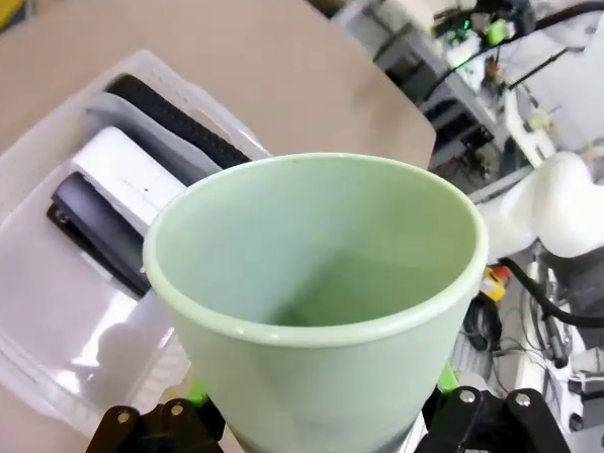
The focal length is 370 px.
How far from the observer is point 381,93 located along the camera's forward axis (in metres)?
0.687

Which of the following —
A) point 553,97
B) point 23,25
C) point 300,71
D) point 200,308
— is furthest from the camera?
point 553,97

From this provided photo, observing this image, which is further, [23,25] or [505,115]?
[505,115]

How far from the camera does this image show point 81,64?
351 millimetres

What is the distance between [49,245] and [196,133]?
0.554 feet

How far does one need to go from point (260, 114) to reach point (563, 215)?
19.10 inches

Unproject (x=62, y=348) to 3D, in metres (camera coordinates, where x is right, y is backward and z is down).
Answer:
(-0.203, -0.252, 0.102)

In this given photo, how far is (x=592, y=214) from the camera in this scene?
0.444 metres

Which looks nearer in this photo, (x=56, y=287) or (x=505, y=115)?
(x=56, y=287)

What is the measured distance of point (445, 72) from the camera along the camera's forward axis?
1.450 metres

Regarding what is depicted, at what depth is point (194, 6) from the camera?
0.490 meters

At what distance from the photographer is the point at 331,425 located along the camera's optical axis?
76 mm

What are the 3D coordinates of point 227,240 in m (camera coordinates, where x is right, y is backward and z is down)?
(-0.024, -0.114, 0.004)

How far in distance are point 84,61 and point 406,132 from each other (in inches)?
22.24

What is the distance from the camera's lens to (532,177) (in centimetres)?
57.1

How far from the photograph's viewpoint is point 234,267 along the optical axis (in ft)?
0.389

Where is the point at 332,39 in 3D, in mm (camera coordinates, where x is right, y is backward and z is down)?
(62, -670, -375)

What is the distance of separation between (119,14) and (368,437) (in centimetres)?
54.8

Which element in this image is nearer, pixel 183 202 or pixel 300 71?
pixel 183 202

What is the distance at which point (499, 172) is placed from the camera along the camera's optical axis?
2277 mm

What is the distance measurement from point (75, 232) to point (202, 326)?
11.50 inches

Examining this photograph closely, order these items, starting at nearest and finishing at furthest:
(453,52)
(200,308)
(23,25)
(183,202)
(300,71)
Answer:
(200,308)
(183,202)
(23,25)
(300,71)
(453,52)

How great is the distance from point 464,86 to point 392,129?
3.622ft
